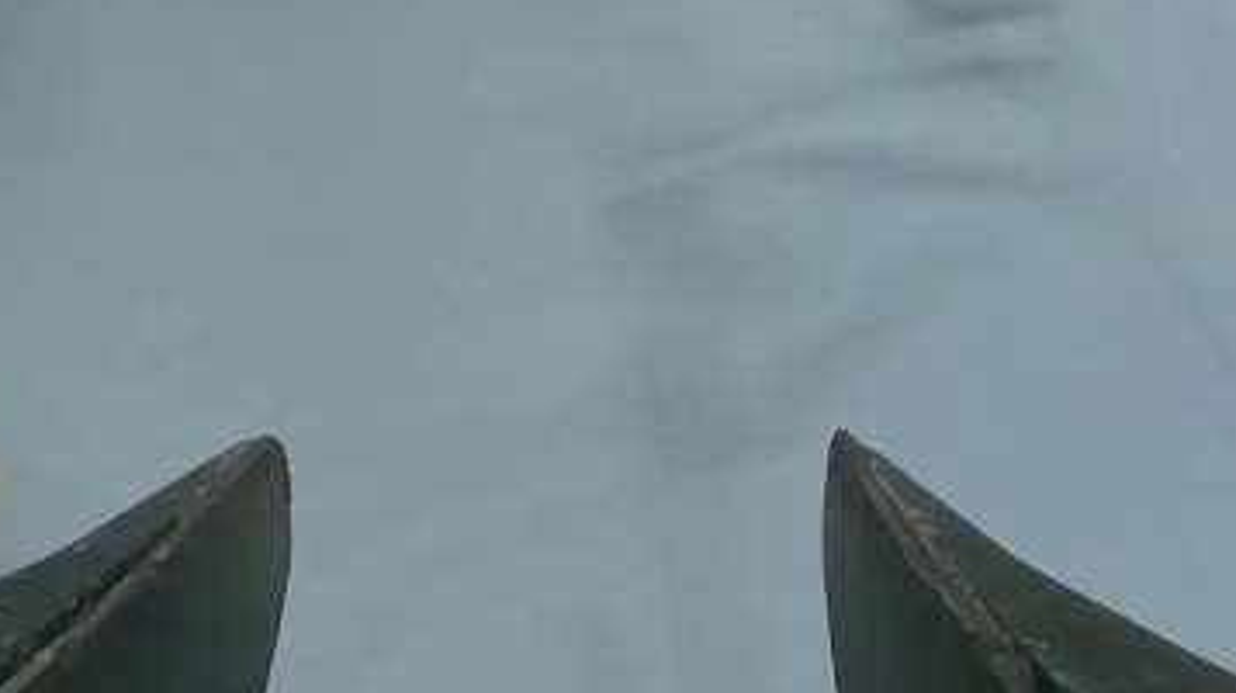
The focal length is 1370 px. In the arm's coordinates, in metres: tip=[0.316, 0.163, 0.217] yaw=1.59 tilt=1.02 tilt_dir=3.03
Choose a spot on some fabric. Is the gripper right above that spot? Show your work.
Fabric: pixel (545, 5)
Where the gripper would land: (421, 482)
Offset right in the picture ≈ 0.030 m
Offset up in the picture ≈ 0.127 m
Picture right, in the arm's axes = (cos(yaw), sin(yaw)) = (cos(1.59), sin(1.59)) = (-0.019, 1.000)
Picture up, in the arm's axes = (-sin(yaw), cos(yaw)) = (-1.000, -0.019)
Move = offset right · picture right + offset up · picture up = 0.030 · (-0.019, 1.000) + 0.127 · (-1.000, -0.019) = (-0.128, 0.028) m
Target = tip + move = (0.316, 0.163) + (-0.128, 0.028) = (0.188, 0.191) m
Distance to move = √((-0.128)² + 0.028²) = 0.131 m
Lined up (within 0.02 m)? 0.131 ≥ 0.02, so no
